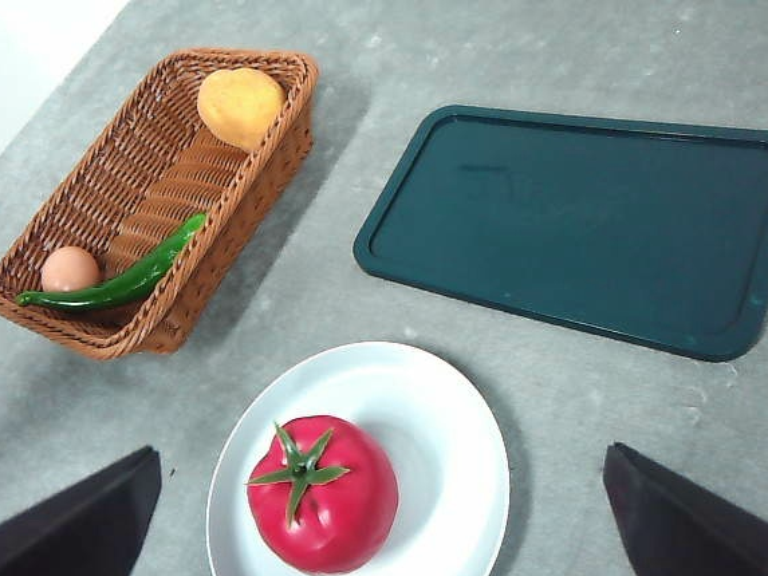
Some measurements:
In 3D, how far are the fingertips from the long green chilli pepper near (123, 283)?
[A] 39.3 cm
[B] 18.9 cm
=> A
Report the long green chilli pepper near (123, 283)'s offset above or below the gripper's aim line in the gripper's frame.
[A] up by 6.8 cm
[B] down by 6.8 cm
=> B
